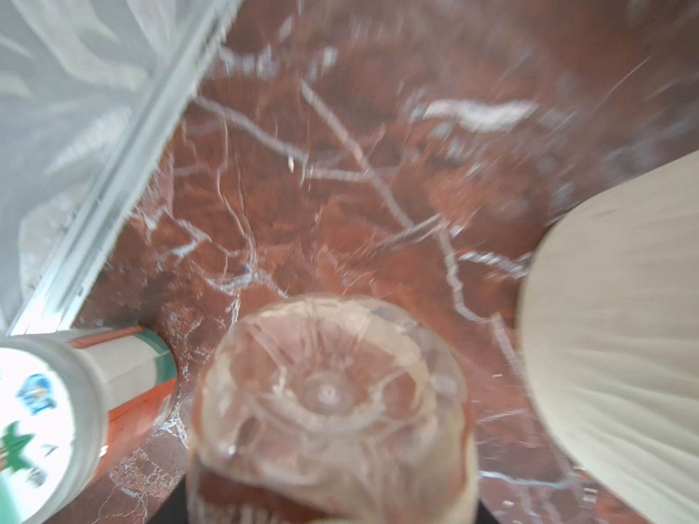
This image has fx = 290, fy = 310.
<question>Which one is more in the foreground, point (434, 125) or point (175, 406)? Answer in a sentence.</question>
<answer>It's point (175, 406).</answer>
<question>What's the z-distance of point (648, 352) from the camera? Tell me briefly.</question>
<answer>Somewhere near 0.140 m.</answer>
<question>How far would I have to move to get from point (371, 210) to point (649, 278) in a straight line? Tell me briefly.</question>
<answer>approx 0.153 m</answer>
<question>For point (371, 210) and point (649, 278), which is farther from the camera? Tell me briefly.</question>
<answer>Probably point (371, 210).</answer>
<question>Give me the range from the camera to point (76, 429). Tell me briefly.</question>
<answer>Approximately 0.122 m.</answer>
<question>What is the distance between the camera and point (474, 67)? Answer in a sentence.</question>
<answer>I'd say 0.251 m.</answer>
